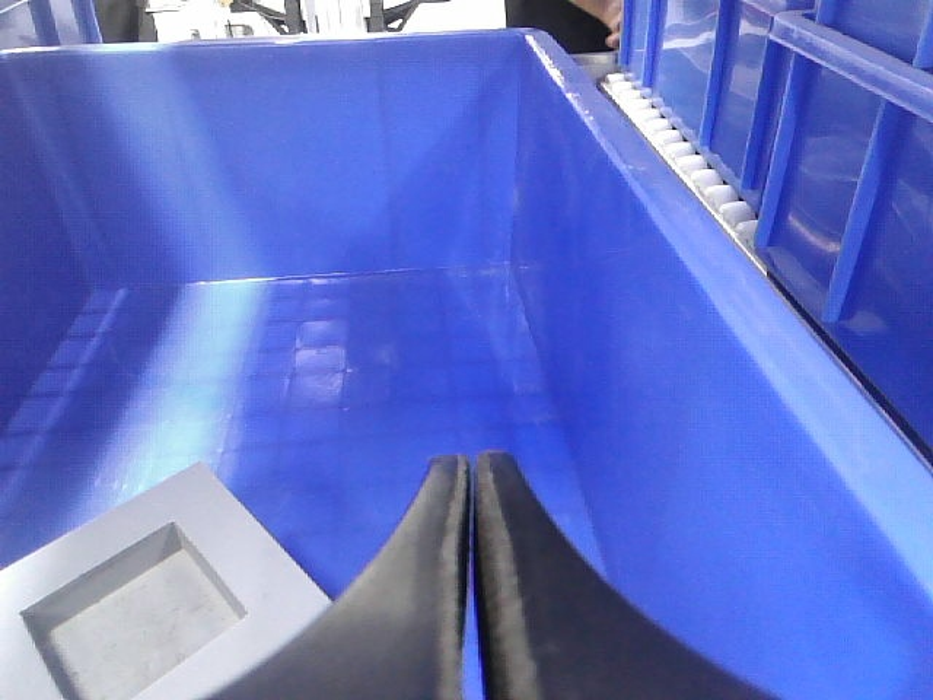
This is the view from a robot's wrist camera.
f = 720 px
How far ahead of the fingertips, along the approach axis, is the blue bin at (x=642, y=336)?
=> 14.1 cm
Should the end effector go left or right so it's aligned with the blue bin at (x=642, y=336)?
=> Right
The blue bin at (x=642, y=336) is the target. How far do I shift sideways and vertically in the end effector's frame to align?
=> 6.5 cm right / 2.6 cm down
